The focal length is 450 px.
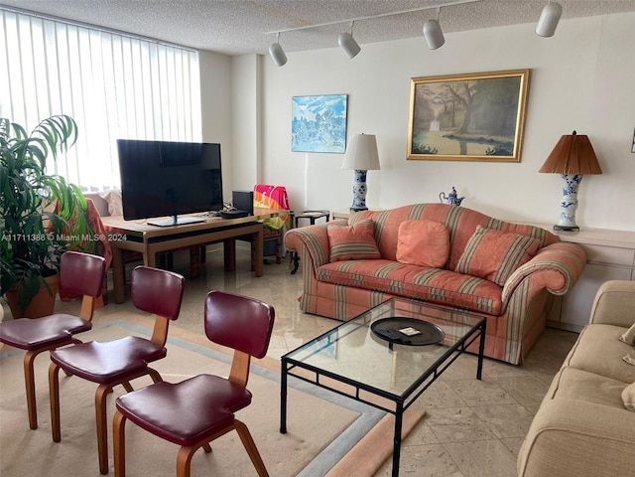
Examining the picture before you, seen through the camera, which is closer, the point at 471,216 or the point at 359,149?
the point at 471,216

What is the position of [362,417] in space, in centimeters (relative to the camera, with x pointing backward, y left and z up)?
(-222, -22, -88)

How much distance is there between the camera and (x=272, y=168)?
5410mm

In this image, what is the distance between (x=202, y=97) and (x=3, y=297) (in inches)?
114

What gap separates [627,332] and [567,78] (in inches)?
92.3

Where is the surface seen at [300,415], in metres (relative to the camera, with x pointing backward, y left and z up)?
(-2.22, 0.09, -0.87)

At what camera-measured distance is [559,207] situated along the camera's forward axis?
3736 mm

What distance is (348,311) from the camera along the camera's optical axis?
133 inches

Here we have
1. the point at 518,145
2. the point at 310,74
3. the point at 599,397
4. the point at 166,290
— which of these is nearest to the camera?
the point at 599,397

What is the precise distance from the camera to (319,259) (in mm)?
3535

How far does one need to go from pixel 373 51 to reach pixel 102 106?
8.66 feet

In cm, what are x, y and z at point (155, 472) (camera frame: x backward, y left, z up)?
(-180, 65, -93)

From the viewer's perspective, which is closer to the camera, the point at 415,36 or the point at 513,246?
the point at 513,246

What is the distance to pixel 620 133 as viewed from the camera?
336cm

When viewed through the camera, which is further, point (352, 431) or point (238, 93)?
point (238, 93)

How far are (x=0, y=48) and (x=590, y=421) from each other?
14.4 ft

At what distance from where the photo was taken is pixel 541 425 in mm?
1275

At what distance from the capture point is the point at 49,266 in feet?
11.3

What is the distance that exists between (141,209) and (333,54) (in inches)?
99.4

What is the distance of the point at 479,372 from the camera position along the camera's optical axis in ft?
8.57

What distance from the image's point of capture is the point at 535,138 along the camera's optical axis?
12.4 feet

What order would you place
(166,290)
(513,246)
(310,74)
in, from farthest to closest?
(310,74) → (513,246) → (166,290)

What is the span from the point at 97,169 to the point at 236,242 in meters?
2.08
